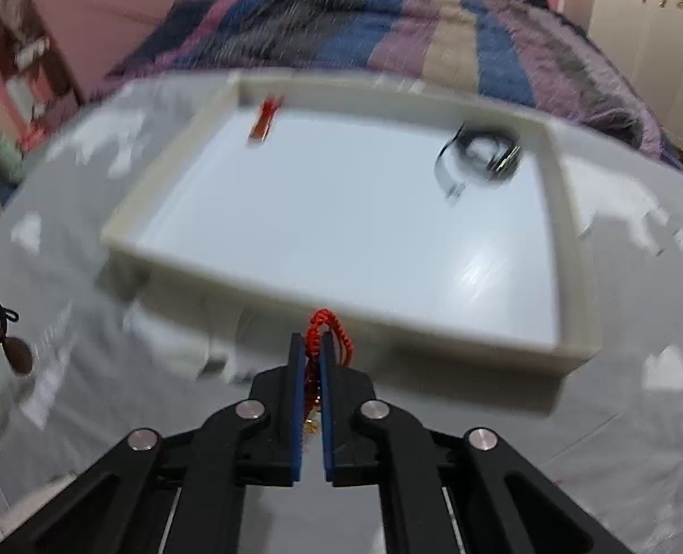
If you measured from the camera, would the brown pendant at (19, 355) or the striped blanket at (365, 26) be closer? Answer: the brown pendant
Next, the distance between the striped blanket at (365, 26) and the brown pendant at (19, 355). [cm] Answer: 135.3 cm
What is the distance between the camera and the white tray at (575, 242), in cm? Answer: 20.5 cm
